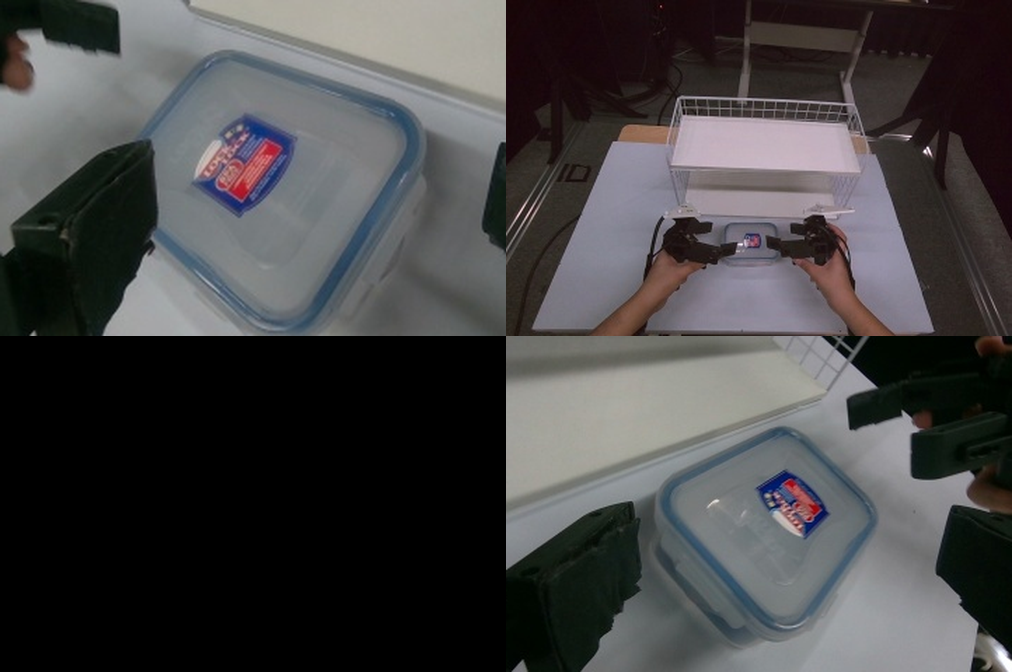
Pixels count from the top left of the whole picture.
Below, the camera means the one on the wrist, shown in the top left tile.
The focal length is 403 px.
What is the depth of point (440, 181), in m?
0.175
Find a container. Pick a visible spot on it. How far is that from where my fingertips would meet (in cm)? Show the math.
Where the fingertips would meet: pixel (311, 166), depth ≈ 11.2 cm
Container: pixel (287, 191), depth ≈ 14.3 cm
Forward = object depth − fingertip depth = 14.3 − 11.2 = 3.1 cm
Right of the fingertips ≈ -0.6 cm
Down from the fingertips ≈ 1.0 cm
Total distance = √(forward² + right² + down²) = √(3.1² + (-0.6)² + 1.0²) = 3.3 cm
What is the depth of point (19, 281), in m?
0.062
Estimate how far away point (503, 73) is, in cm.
17.4
